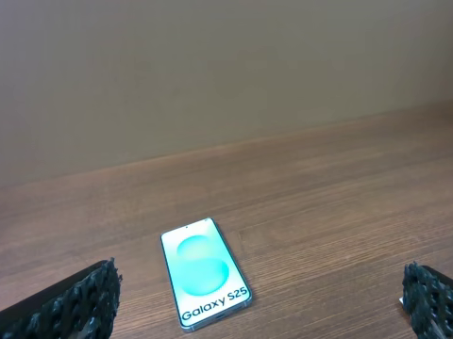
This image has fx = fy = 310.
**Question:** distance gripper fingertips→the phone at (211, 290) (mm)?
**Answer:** roughly 228 millimetres

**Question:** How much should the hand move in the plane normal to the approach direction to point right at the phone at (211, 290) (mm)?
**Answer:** left 55 millimetres; down 166 millimetres

